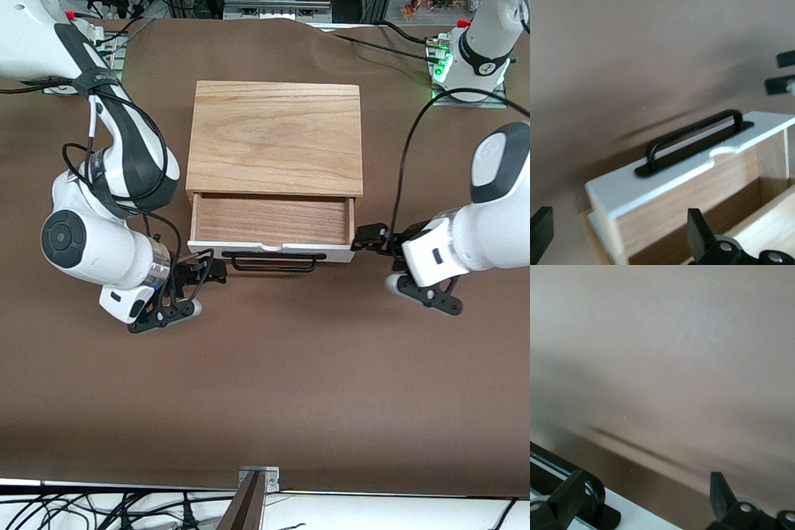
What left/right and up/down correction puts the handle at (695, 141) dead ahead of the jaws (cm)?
Roughly 9.7 centimetres to the right and 2.6 centimetres up.

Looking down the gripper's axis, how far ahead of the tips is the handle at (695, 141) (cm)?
Roughly 16.5 centimetres.

